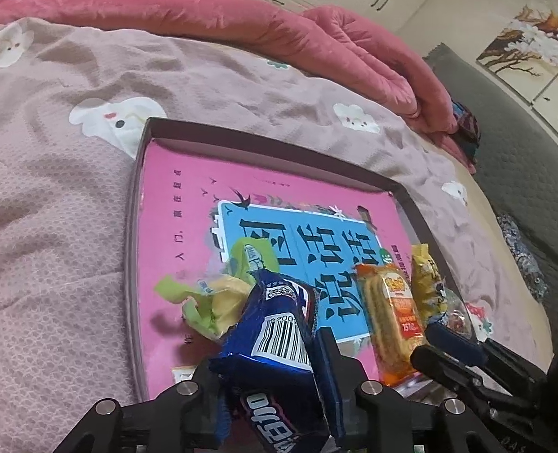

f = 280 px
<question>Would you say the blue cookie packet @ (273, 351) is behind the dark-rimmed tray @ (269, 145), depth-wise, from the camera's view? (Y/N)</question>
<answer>N.</answer>
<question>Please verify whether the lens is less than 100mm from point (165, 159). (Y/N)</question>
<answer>N.</answer>
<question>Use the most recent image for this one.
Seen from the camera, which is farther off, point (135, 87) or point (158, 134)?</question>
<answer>Point (135, 87).</answer>
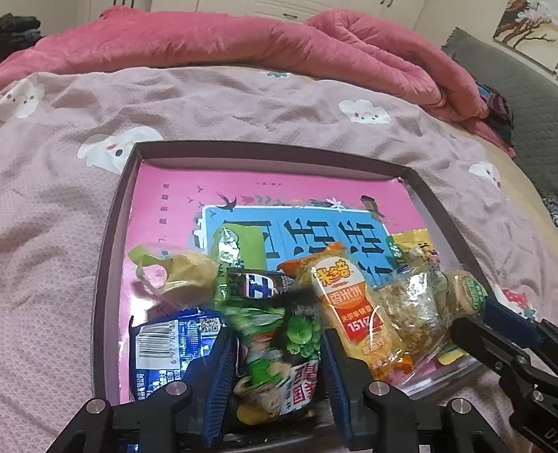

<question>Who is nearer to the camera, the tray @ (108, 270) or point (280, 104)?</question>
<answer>The tray @ (108, 270).</answer>
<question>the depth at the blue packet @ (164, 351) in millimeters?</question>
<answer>111mm.</answer>
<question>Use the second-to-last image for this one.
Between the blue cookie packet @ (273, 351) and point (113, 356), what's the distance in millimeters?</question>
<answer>83mm.</answer>
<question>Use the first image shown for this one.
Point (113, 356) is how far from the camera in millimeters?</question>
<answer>104mm.</answer>
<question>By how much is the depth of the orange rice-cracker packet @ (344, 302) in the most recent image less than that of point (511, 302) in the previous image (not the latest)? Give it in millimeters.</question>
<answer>228mm.</answer>
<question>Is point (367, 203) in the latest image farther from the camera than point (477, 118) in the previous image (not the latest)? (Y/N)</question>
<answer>N.</answer>
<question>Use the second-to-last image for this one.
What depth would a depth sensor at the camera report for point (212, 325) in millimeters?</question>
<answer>119mm.</answer>
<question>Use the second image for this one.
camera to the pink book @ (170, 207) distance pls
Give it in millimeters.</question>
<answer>204mm.</answer>
